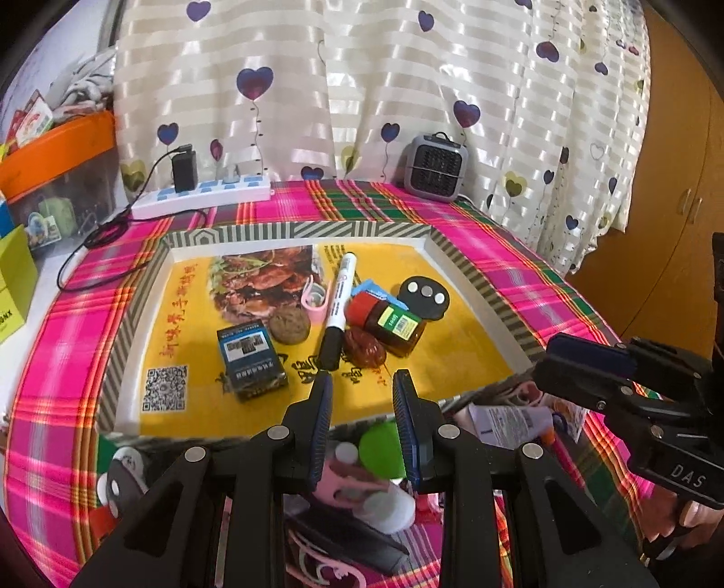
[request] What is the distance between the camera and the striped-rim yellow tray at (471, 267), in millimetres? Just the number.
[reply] 278
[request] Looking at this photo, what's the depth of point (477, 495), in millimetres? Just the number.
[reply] 51
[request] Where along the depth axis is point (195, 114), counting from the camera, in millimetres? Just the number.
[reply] 351
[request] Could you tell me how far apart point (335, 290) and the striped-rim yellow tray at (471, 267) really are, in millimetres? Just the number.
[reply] 148
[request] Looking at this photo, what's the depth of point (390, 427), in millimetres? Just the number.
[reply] 141
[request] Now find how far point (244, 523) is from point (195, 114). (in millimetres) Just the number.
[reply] 578
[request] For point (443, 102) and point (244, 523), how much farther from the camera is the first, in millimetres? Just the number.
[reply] 423
